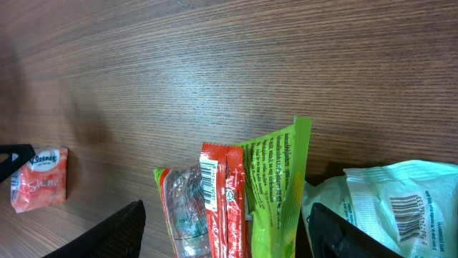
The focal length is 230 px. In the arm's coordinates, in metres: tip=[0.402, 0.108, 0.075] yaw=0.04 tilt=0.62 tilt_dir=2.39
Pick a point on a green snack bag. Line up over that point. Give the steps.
Green snack bag: at (274, 151)
Going straight down, the gripper lands at: (258, 191)
Error right in the picture ≈ 0.008 m
Error up in the picture ≈ 0.022 m
Picture right, in the arm's axes = (cos(yaw), sin(yaw)) = (cos(0.04), sin(0.04)) = (0.999, 0.040)
Picture up, in the arm's axes = (-sin(yaw), cos(yaw)) = (-0.040, 0.999)
Move = error right × picture right + error up × picture up = 0.008 × (0.999, 0.040) + 0.022 × (-0.040, 0.999) = (0.007, 0.022) m
Goal = tip + move = (0.402, 0.108) + (0.007, 0.022) = (0.409, 0.130) m
Distance to move = √(0.007² + 0.022²) = 0.023 m
Lined up already (within 0.02 m)? 0.023 ≥ 0.02, so no
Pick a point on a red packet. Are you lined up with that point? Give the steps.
Red packet: at (39, 180)
Going straight down, the gripper lands at: (258, 191)
Error right in the picture ≈ -0.284 m
Error up in the picture ≈ -0.029 m (measured in the arm's xy plane; from this camera angle, the point appears above the landing spot)
Picture right, in the arm's axes = (cos(yaw), sin(yaw)) = (cos(0.04), sin(0.04)) = (0.999, 0.040)
Picture up, in the arm's axes = (-sin(yaw), cos(yaw)) = (-0.040, 0.999)
Move = error right × picture right + error up × picture up = -0.284 × (0.999, 0.040) + (-0.029) × (-0.040, 0.999) = (-0.283, -0.040) m
Goal = tip + move = (0.402, 0.108) + (-0.283, -0.040) = (0.119, 0.068) m
Distance to move = √((-0.283)² + (-0.040)²) = 0.286 m
Lined up (within 0.02 m)? 0.286 ≥ 0.02, so no
